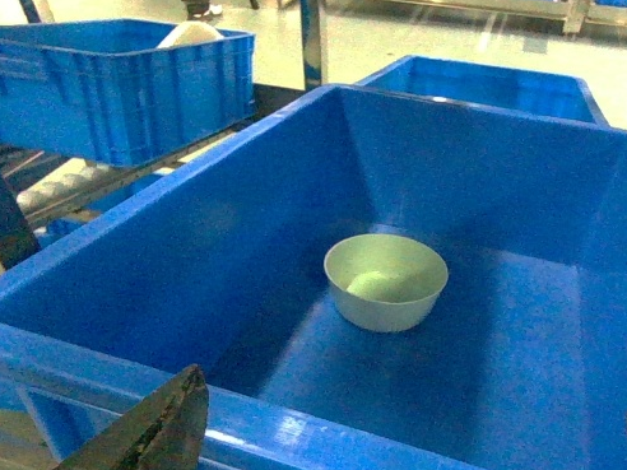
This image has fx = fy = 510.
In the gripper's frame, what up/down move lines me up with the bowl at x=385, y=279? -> The gripper should go 21 cm down.
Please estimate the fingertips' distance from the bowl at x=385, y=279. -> Around 45 cm to the bowl at x=385, y=279.
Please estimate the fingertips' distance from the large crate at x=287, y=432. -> Around 9 cm to the large crate at x=287, y=432.
